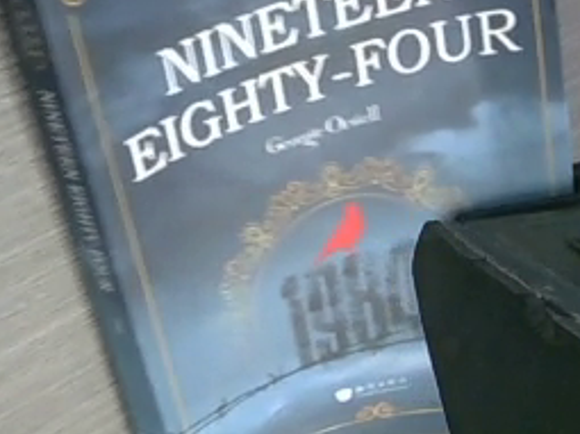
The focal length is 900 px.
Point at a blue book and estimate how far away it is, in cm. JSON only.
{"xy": [280, 28], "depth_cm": 23.6}
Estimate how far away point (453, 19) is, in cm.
24.9
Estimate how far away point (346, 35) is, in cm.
24.3
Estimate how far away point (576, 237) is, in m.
0.270
